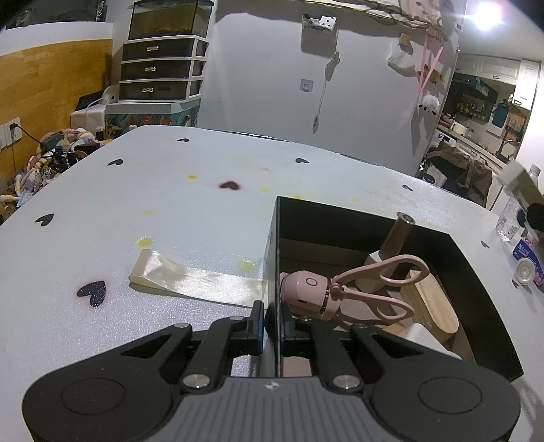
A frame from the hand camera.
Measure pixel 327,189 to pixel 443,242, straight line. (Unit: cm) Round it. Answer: roughly 22 cm
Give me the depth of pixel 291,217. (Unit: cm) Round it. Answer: It's roughly 22 cm from the lens.
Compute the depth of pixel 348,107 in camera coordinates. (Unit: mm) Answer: The camera is 995 mm from pixel 348,107.
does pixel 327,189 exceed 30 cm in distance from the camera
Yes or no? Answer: yes
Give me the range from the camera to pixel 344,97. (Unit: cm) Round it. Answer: 97 cm.
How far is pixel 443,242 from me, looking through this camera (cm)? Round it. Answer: It's about 23 cm away.
